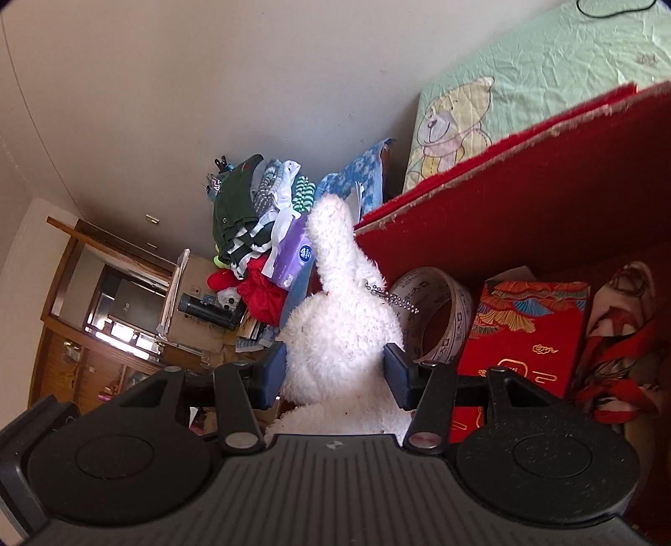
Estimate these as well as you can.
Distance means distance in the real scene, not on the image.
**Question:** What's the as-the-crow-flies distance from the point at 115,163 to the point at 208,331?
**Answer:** 82.7 centimeters

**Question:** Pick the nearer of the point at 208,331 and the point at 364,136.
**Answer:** The point at 364,136

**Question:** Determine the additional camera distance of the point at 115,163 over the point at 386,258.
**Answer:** 78.8 centimeters

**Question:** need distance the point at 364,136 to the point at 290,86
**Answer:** 21.1 centimeters

